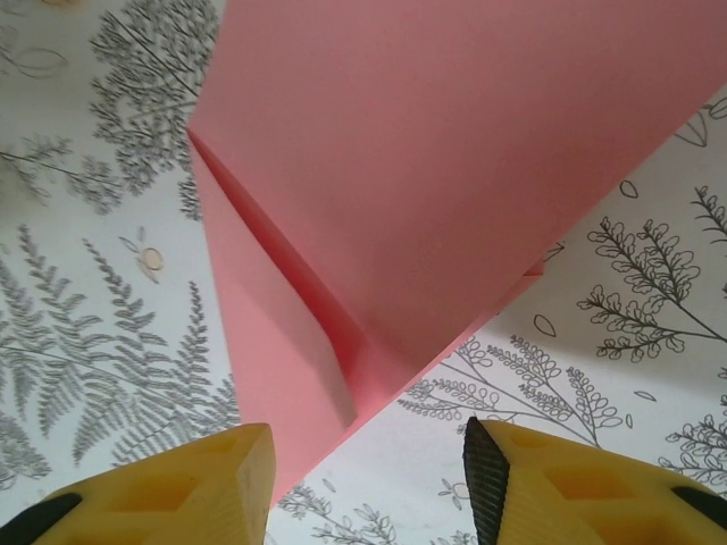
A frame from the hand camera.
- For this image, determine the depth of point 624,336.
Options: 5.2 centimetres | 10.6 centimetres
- 10.6 centimetres
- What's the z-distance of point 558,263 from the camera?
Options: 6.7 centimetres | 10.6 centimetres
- 10.6 centimetres
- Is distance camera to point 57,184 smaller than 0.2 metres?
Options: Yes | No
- Yes
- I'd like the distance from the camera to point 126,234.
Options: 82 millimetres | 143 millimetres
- 143 millimetres
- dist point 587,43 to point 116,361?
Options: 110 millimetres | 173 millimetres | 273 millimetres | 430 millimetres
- 173 millimetres
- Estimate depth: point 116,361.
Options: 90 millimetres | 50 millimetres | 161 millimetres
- 161 millimetres
